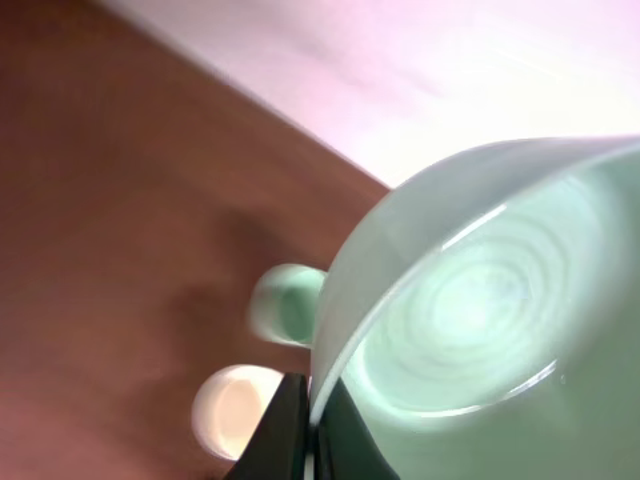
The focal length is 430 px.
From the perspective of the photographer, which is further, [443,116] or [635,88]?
[443,116]

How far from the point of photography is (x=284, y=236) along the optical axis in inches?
20.77

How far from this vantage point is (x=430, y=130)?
487 mm

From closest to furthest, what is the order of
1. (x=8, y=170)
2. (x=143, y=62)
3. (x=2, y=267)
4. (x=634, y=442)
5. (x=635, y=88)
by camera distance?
1. (x=634, y=442)
2. (x=635, y=88)
3. (x=2, y=267)
4. (x=8, y=170)
5. (x=143, y=62)

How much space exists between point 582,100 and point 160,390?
0.482 metres

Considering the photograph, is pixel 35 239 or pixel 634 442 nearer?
pixel 634 442

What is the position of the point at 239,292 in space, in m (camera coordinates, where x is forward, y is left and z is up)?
(0.484, 0.090, -0.059)

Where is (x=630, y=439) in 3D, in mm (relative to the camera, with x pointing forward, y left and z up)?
(129, -93, -60)

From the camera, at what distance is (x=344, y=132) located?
0.541 metres

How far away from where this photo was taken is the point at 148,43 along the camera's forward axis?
54.3 centimetres

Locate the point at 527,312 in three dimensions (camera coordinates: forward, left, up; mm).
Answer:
(133, -64, -22)

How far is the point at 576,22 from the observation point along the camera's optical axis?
34.2cm

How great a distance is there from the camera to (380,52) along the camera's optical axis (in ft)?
1.408

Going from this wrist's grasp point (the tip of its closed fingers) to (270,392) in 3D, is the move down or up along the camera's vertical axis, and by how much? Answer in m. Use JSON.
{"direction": "down", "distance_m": 0.101}

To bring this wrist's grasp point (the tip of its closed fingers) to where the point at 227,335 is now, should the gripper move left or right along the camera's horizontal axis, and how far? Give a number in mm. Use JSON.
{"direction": "left", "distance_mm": 98}

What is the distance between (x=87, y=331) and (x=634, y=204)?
443 millimetres

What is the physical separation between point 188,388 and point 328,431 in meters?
0.406

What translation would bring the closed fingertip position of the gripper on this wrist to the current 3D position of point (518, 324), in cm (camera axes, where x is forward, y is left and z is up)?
(3.9, -6.3, 0.8)

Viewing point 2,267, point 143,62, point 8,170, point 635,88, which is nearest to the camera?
point 635,88

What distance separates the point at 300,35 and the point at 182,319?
1.051 feet

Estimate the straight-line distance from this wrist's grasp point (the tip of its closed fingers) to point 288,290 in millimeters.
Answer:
361

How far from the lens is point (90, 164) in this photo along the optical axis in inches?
18.59

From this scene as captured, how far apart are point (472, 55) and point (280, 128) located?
0.266 meters

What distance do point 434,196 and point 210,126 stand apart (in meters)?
0.495

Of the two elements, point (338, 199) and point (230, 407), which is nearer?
point (230, 407)

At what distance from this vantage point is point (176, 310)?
45.3cm

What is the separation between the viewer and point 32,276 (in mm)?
415
